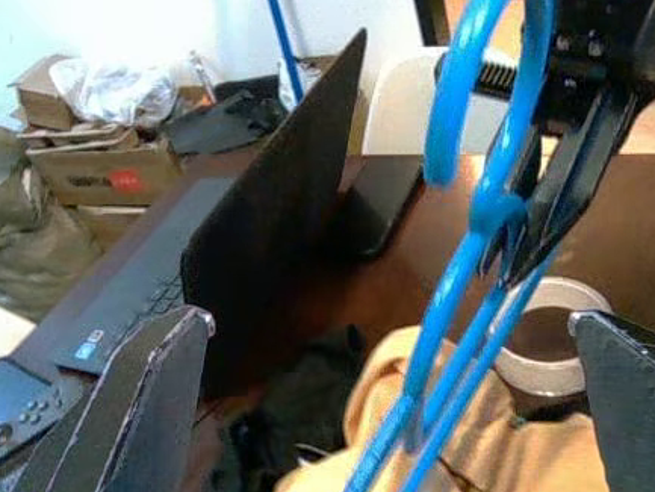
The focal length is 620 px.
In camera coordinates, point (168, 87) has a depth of 148 centimeters.
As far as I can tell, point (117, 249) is 74 centimeters from the camera.
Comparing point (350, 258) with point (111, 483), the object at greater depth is point (350, 258).
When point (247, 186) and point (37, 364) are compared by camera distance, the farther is point (37, 364).
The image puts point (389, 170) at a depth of 67 centimeters.
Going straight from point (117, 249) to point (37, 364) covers 17 centimeters.
